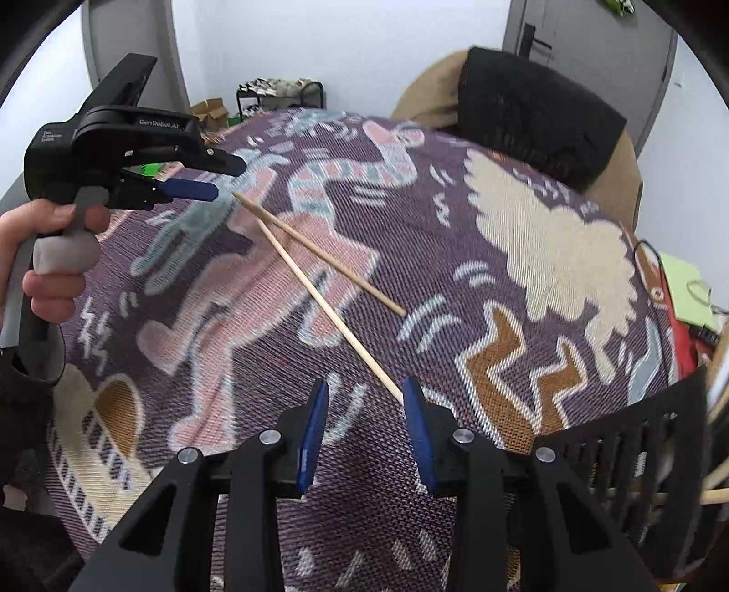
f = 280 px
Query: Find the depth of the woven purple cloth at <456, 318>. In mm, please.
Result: Somewhere near 182 millimeters.
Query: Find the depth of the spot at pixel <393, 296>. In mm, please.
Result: Somewhere near 189 millimeters.
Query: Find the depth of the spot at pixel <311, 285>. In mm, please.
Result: Somewhere near 191 millimeters.
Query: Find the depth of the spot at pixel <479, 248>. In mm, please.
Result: Somewhere near 218 millimeters.
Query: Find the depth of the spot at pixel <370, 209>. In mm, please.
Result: Somewhere near 236 millimeters.
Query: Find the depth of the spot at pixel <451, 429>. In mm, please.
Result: Somewhere near 80 millimeters.
